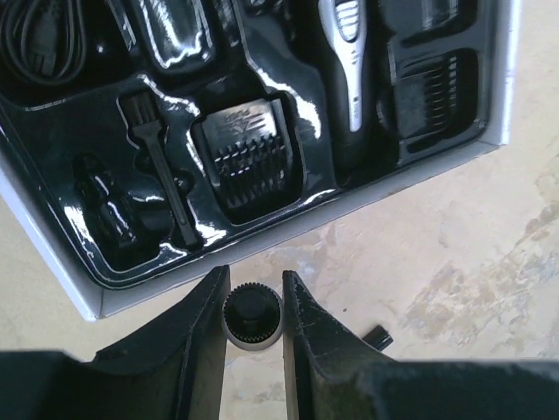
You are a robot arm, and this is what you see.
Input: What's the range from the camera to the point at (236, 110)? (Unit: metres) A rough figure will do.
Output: 0.20
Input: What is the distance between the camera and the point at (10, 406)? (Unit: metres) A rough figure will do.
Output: 0.03
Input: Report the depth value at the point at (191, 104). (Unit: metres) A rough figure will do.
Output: 0.18
